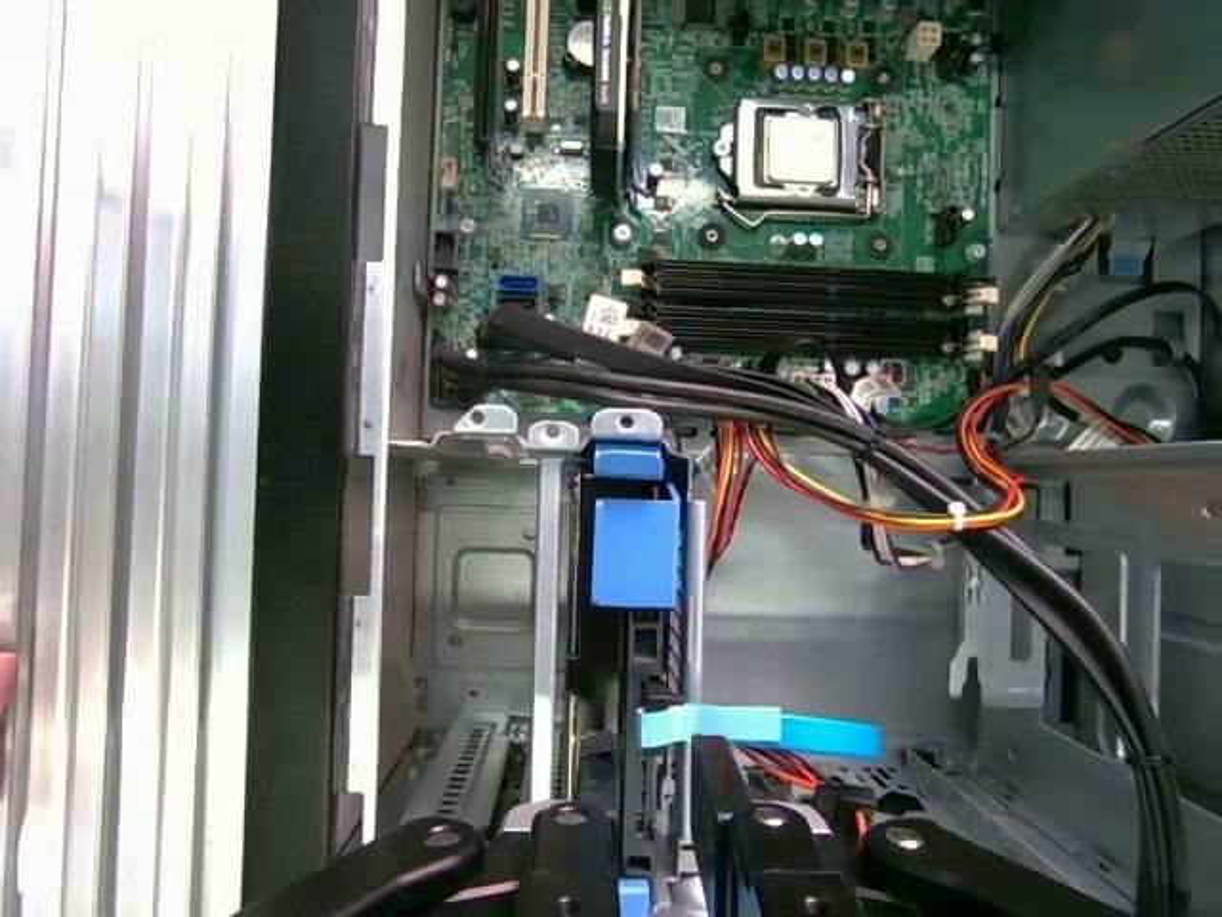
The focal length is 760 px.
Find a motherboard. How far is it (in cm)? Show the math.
Location: (736, 182)
Opposite edges: (434, 190), (989, 214)
Size in the image = √((989 - 434)² + (214 - 190)²) = 556 px
Physical size ≈ 24.6 cm
Distance from the camera = focal length · physical size / size in the image = 760 · 24.6 / 556 = 33.6 cm
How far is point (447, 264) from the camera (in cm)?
31.4
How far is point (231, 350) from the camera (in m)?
0.337
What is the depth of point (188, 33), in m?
0.337
